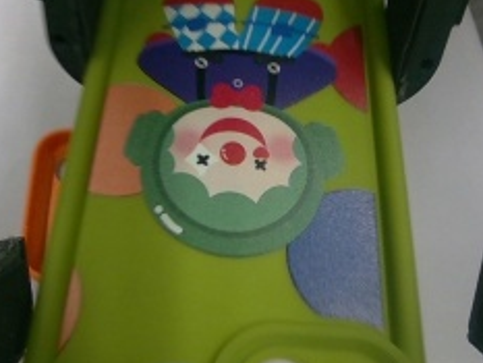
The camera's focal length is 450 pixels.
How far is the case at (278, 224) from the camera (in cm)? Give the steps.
True size ≈ 6.9 cm
Opposite edges: (54, 224), (409, 224)
Size in pixels = 409 − 54 = 355 px
Depth = focal length × true size ÷ size in pixels = 450 × 6.9 ÷ 355 = 8.7 cm
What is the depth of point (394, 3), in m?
0.104
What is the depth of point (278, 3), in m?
0.107
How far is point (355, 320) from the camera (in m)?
0.082
